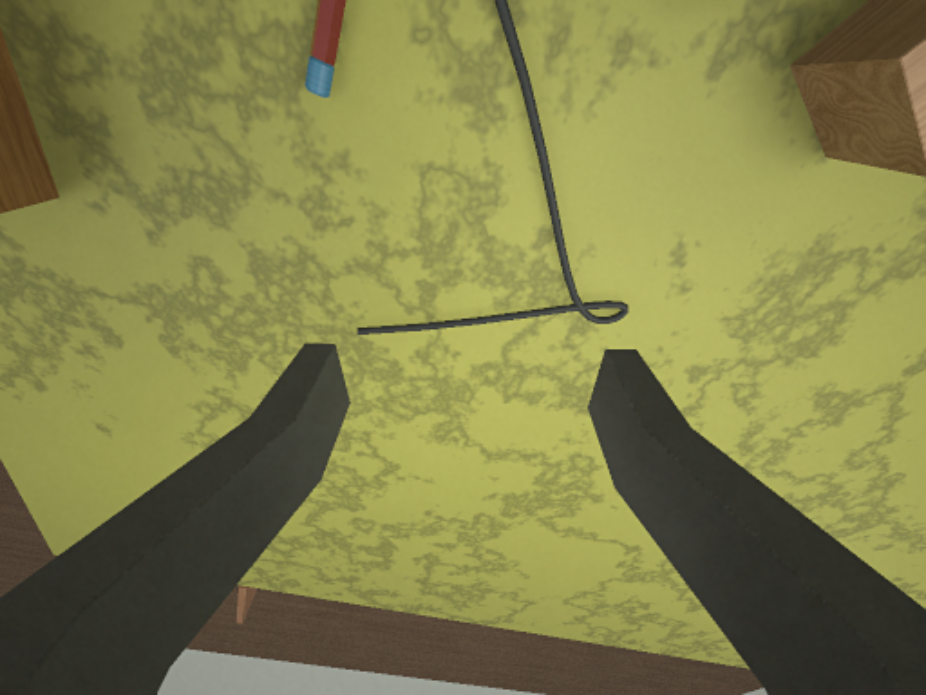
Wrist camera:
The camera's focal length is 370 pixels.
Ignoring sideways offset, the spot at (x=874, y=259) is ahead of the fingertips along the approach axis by 11.4 cm.
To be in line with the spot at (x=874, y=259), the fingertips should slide 21.7 cm to the right.
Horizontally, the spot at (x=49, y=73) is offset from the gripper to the left.
